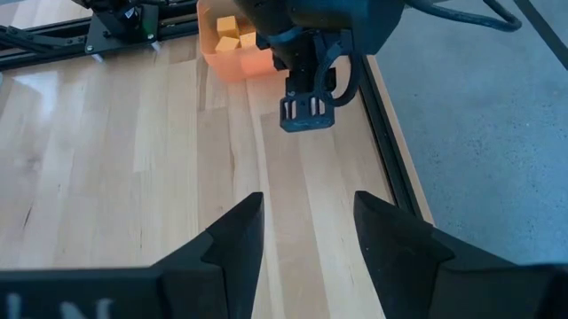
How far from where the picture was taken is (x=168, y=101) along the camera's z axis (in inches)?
17.67

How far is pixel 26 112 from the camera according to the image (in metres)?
0.472

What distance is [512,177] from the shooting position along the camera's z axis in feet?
3.770

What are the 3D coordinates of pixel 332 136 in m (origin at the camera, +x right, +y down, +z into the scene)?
(0.069, -0.029, 0.391)

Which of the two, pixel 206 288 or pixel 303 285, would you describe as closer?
pixel 206 288

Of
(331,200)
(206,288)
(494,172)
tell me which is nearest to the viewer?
(206,288)

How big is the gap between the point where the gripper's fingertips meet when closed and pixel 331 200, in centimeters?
25.3

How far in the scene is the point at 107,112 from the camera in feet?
1.487

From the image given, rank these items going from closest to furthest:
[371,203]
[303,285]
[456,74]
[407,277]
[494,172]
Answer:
1. [407,277]
2. [371,203]
3. [303,285]
4. [494,172]
5. [456,74]

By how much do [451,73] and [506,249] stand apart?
0.818 meters

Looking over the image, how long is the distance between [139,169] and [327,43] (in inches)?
11.90

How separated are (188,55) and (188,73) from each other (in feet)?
0.135

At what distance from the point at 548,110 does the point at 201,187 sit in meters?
1.570

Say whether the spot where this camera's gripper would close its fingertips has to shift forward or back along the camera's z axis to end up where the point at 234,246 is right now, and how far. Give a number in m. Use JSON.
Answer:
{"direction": "back", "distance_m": 0.045}

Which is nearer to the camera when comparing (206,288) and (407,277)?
(206,288)

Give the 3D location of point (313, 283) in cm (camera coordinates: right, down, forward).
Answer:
(3.6, 14.0, 31.6)

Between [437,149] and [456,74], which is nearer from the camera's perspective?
[437,149]

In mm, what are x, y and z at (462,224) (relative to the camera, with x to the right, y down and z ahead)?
(698, 258, 1096)

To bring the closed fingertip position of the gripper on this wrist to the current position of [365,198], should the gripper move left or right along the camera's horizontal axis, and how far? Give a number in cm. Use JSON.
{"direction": "right", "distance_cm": 1.8}

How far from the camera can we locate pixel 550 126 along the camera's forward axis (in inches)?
48.03

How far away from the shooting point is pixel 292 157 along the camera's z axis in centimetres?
38.5

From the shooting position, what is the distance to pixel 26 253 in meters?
0.367

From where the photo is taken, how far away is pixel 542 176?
1.138 meters

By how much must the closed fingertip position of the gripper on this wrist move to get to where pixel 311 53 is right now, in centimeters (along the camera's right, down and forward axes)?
(1.9, -12.4, 17.9)

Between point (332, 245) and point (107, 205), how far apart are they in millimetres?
300

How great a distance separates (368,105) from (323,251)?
0.669ft

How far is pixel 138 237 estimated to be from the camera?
0.361 meters
